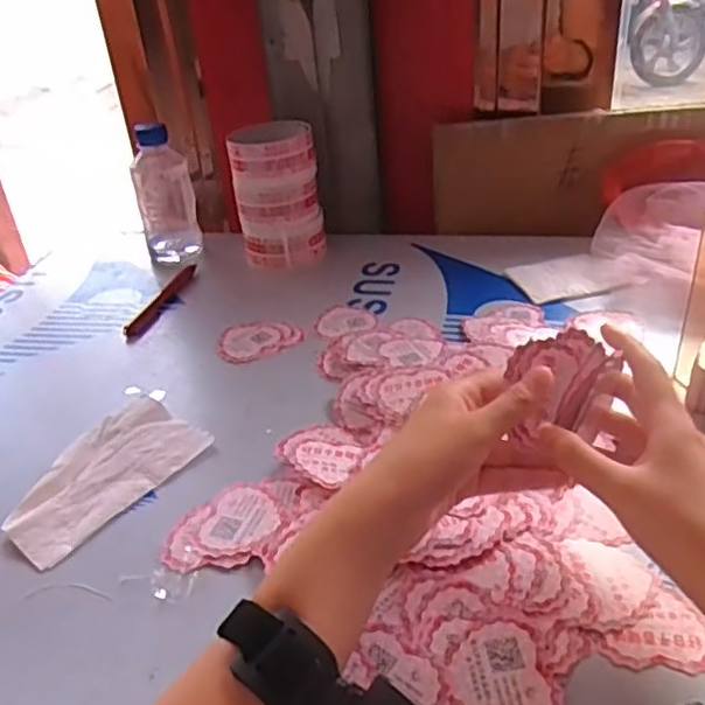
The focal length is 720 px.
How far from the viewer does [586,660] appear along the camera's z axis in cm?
36.6

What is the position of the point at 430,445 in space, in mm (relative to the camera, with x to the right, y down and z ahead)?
(39, 46, 359)

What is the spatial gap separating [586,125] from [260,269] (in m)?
0.380

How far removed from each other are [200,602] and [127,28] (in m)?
0.773

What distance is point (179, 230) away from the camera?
2.676ft

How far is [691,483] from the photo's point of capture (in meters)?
0.332

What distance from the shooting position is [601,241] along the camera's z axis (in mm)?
713

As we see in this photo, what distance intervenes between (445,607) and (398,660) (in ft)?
0.127

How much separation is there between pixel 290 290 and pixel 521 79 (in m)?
0.333

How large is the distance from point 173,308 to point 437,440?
0.430 m

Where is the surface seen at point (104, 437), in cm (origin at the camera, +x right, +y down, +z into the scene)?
(-18.3, 6.2, 53.4)

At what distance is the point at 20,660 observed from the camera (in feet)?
1.291

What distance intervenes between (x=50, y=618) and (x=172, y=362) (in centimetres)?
26.7

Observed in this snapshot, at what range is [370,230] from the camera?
0.850 m

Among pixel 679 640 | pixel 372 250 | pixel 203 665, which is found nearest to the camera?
pixel 203 665

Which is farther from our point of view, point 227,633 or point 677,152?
point 677,152

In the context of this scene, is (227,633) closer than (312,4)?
Yes

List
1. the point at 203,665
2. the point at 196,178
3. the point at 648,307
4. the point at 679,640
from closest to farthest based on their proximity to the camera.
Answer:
1. the point at 203,665
2. the point at 679,640
3. the point at 648,307
4. the point at 196,178

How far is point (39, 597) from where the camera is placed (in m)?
0.425

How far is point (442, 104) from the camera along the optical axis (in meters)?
0.780

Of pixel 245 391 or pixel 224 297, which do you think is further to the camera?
pixel 224 297

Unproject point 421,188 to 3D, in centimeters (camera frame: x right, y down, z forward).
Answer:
(7.9, -18.6, 82.0)

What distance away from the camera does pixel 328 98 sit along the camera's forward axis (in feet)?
2.546
